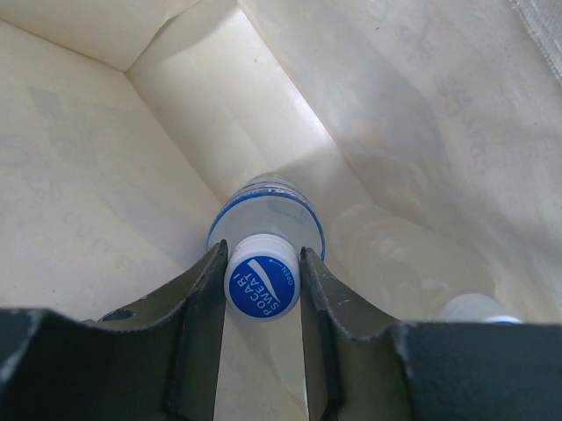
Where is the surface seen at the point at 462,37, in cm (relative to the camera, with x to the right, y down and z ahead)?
(6.0, -5.8, 11.2)

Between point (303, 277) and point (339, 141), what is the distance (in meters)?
0.217

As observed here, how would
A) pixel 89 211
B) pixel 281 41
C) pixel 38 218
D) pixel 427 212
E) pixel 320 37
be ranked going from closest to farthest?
pixel 38 218
pixel 89 211
pixel 320 37
pixel 427 212
pixel 281 41

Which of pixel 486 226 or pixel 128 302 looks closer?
pixel 128 302

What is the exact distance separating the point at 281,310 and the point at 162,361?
0.235ft

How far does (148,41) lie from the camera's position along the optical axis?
271 mm

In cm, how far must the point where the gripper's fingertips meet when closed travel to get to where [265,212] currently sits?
2.7

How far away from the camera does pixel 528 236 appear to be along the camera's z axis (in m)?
0.139

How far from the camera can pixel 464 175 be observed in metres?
0.165

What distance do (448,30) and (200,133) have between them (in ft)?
0.781

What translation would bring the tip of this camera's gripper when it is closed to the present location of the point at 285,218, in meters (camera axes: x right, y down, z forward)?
(0.009, -0.015, 0.020)

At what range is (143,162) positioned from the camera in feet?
0.783

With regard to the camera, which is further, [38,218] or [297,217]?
[297,217]

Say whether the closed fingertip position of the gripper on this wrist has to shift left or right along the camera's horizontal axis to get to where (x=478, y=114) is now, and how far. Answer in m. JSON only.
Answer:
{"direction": "right", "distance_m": 0.083}

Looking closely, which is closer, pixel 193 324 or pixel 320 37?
pixel 193 324

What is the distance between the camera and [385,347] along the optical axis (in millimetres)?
39

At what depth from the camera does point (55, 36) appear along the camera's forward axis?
0.212 metres

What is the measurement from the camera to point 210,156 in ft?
1.039

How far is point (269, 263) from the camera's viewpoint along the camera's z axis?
0.422 feet

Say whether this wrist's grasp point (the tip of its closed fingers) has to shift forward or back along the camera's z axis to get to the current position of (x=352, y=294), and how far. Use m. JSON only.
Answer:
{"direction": "back", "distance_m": 0.057}

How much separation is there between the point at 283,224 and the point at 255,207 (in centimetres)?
1.6

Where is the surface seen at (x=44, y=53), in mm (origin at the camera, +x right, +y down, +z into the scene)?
(-137, -93, 197)

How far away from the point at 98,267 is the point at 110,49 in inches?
7.65

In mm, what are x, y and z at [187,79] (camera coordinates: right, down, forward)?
(-83, -120, 308)

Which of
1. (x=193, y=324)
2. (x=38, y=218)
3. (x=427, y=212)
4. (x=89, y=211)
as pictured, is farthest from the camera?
(x=427, y=212)

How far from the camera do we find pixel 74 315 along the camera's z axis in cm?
11.2

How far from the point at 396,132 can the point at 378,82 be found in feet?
0.127
